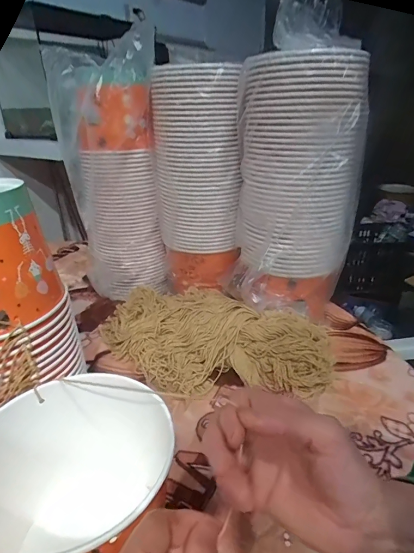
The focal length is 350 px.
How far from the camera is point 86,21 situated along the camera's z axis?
3.160 ft

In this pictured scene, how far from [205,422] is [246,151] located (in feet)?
1.27

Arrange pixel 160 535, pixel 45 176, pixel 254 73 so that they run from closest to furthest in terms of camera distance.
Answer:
pixel 160 535 < pixel 254 73 < pixel 45 176

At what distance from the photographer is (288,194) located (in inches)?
19.75

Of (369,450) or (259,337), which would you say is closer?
(369,450)

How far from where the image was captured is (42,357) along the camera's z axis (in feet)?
1.28

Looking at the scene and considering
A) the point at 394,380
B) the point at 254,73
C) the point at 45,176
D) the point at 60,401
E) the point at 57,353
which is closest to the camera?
the point at 60,401

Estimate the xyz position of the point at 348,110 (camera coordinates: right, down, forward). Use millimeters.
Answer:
(182, -213, 451)

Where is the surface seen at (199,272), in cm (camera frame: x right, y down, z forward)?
(-1.4, -0.7, 66.9)

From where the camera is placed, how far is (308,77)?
0.43 meters

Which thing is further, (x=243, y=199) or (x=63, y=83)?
(x=63, y=83)

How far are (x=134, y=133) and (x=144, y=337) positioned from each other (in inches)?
13.72

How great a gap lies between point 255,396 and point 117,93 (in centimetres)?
50.2

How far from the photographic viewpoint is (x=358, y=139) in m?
0.48

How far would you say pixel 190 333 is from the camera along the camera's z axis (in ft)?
1.74

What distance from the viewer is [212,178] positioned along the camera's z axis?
0.60 metres

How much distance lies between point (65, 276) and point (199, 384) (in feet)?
1.73

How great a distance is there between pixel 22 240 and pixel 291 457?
0.32 meters

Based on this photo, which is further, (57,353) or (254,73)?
(254,73)

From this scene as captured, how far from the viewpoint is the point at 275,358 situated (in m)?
0.49

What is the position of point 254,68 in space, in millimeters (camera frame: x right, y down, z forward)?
(62, -271, 460)

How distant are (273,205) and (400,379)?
1.048 ft

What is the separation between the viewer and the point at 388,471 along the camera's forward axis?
39.3 centimetres
